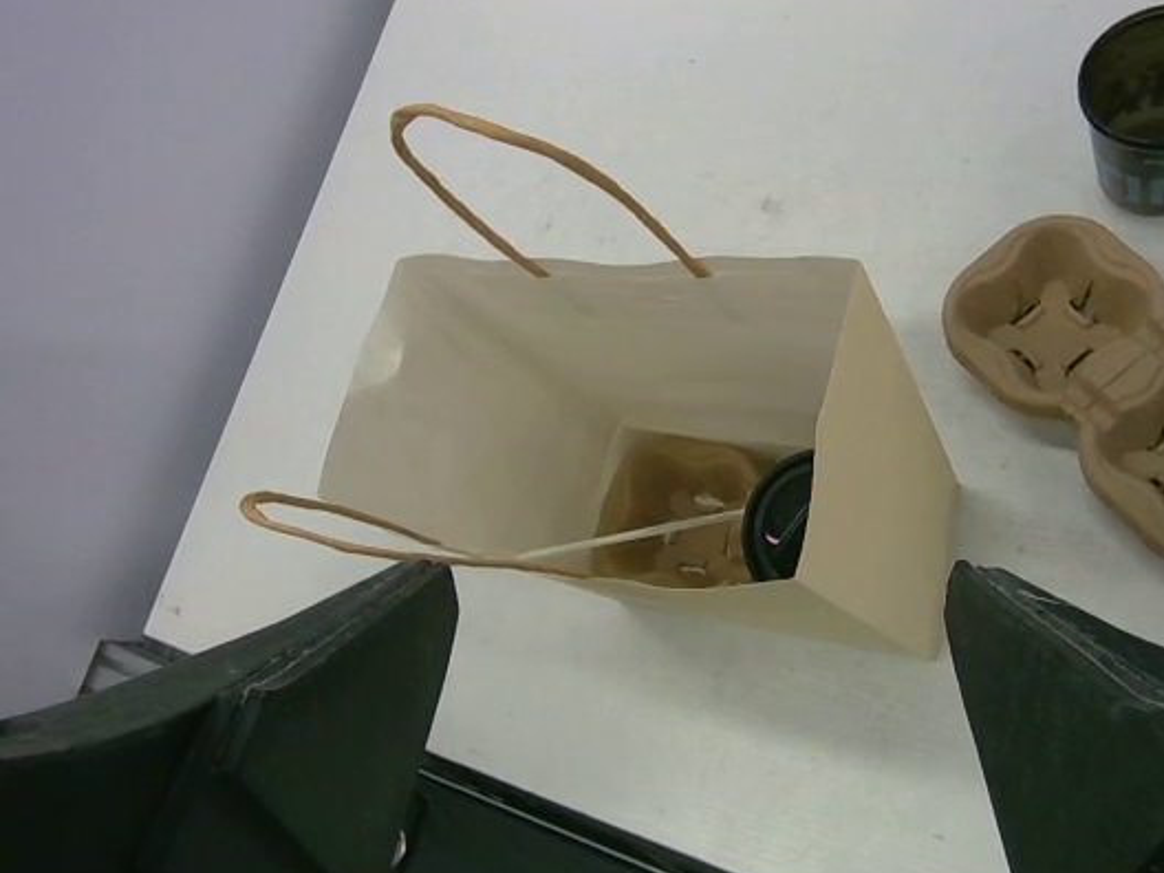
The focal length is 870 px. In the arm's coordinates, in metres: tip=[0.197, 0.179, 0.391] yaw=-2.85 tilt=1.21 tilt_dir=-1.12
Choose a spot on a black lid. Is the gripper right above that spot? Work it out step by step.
Black lid: pixel (777, 510)
Where the gripper would land: (954, 662)
Offset right in the picture ≈ -0.067 m
Offset up in the picture ≈ 0.069 m
Picture right, in the arm's axes = (cos(yaw), sin(yaw)) = (cos(-2.85), sin(-2.85)) = (-0.958, -0.287)
Picture up, in the arm's axes = (-sin(yaw), cos(yaw)) = (0.287, -0.958)
Move = offset right × picture right + offset up × picture up = -0.067 × (-0.958, -0.287) + 0.069 × (0.287, -0.958) = (0.084, -0.047) m
New position = tip + move = (0.197, 0.179) + (0.084, -0.047) = (0.281, 0.132) m
Length of the move = √(0.084² + (-0.047)²) = 0.096 m
Lined up (within 0.02 m)? 0.096 ≥ 0.02, so no
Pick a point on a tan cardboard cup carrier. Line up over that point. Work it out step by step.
Tan cardboard cup carrier: pixel (508, 382)
Where the gripper would land: (954, 662)
Offset right in the picture ≈ -0.185 m
Offset up in the picture ≈ 0.130 m
Picture right, in the arm's axes = (cos(yaw), sin(yaw)) = (cos(-2.85), sin(-2.85)) = (-0.958, -0.287)
Picture up, in the arm's axes = (-sin(yaw), cos(yaw)) = (0.287, -0.958)
Move = offset right × picture right + offset up × picture up = -0.185 × (-0.958, -0.287) + 0.130 × (0.287, -0.958) = (0.215, -0.071) m
New position = tip + move = (0.197, 0.179) + (0.215, -0.071) = (0.412, 0.108) m
Length of the move = √(0.215² + (-0.071)²) = 0.226 m
Lined up to begin with (within 0.02 m)? 0.226 ≥ 0.02, so no
